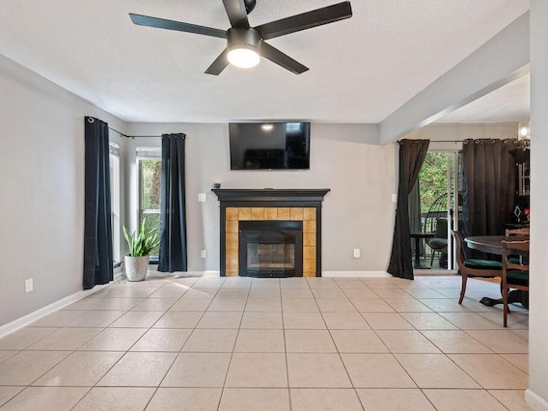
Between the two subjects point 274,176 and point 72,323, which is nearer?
point 72,323

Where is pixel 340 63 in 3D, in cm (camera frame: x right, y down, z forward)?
(60, -128, 272)

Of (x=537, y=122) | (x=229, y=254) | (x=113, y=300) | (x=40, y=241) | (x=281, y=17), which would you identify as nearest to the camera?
(x=537, y=122)

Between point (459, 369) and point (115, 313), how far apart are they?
3168 mm

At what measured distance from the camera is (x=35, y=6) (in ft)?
6.29

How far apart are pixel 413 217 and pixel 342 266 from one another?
149 centimetres

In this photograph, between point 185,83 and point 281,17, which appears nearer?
point 281,17

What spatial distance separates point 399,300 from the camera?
3.62m

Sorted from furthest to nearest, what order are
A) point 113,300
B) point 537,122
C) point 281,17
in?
point 113,300 → point 281,17 → point 537,122

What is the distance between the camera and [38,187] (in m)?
2.97

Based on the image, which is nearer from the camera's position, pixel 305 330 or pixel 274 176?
pixel 305 330

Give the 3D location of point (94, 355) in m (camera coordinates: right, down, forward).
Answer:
(-1.38, 1.15, 2.28)

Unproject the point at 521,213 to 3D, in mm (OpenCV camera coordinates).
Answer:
(3855, 129, 4739)

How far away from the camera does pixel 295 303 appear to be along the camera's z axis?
3507 millimetres

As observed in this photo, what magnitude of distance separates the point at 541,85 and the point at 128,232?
5.07 metres

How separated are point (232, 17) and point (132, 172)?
3.74 m

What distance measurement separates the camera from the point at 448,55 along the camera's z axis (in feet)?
8.47

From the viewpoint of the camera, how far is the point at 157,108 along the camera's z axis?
4054 millimetres

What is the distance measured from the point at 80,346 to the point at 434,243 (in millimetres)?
4981

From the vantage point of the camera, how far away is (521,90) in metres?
3.43

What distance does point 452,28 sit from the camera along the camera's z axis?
2.18 metres

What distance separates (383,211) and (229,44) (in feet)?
12.3

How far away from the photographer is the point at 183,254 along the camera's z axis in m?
4.63
